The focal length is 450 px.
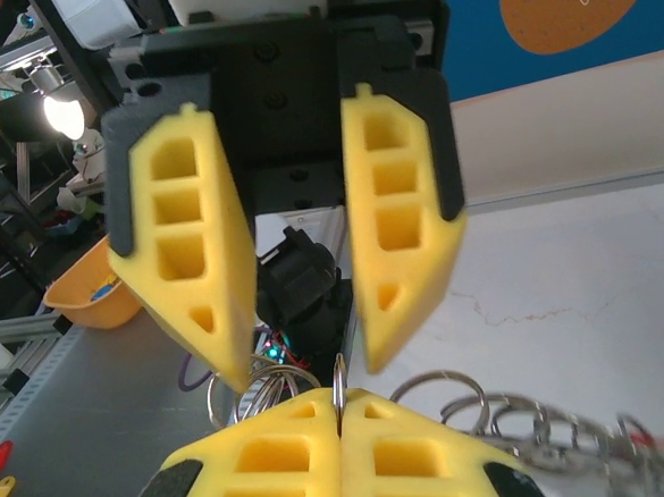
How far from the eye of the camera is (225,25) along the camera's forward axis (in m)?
0.125

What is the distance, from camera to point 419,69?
114 mm

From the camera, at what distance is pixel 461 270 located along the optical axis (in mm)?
546

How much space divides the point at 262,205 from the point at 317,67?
5.4 cm

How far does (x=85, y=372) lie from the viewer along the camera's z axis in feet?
2.051

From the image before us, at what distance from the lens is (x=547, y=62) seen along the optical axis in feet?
1.901

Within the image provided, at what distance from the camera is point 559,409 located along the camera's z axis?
37.6 centimetres

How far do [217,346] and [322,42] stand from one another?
0.084 meters

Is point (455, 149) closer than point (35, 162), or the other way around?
point (455, 149)

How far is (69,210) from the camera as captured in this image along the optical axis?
3133 mm

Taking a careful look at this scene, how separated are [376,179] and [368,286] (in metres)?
0.027

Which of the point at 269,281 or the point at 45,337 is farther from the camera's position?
the point at 45,337

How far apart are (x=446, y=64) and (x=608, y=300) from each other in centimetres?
36.0

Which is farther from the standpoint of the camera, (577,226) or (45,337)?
(45,337)

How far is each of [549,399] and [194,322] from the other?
383 millimetres

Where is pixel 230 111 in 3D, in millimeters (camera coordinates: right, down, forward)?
(-30, -41, 134)

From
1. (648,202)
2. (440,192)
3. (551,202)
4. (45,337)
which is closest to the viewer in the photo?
(440,192)

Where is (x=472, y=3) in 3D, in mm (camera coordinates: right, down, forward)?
(174, -302, 548)

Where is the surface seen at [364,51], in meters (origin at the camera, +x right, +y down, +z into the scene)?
(0.009, -0.052, 0.117)

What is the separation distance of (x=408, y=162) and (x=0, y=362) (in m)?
0.836

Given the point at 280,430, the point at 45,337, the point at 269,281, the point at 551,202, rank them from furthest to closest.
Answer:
the point at 45,337
the point at 551,202
the point at 269,281
the point at 280,430

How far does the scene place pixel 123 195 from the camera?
10.1 centimetres

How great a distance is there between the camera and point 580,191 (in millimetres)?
606
